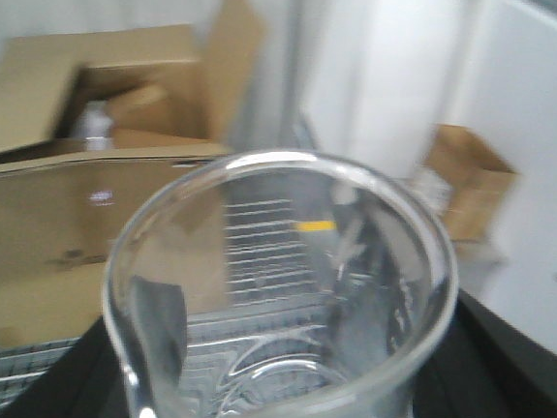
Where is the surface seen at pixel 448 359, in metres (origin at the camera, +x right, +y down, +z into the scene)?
(0.029, 0.026, 0.082)

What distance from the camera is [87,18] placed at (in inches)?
50.31

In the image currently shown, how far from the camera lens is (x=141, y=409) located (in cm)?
7.8

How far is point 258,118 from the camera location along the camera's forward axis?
145.9 cm

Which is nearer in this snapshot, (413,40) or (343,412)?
(343,412)

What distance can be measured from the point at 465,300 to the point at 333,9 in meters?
1.302

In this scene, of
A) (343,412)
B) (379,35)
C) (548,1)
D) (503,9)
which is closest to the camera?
(343,412)

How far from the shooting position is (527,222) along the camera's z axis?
3.377ft

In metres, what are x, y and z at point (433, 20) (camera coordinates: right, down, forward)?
(0.398, -0.485, 1.213)

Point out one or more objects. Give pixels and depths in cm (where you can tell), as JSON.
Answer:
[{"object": "beaker", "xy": [290, 265]}, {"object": "cardboard box", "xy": [48, 236], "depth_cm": 87.6}]

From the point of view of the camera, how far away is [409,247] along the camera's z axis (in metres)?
0.097

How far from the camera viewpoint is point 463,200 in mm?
1065

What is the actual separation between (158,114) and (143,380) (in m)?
1.154

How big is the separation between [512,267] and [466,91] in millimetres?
464

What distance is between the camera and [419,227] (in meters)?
0.096

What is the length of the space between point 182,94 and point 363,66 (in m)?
0.503

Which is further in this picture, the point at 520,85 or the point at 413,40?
the point at 413,40

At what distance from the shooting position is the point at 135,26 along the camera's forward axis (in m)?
1.314
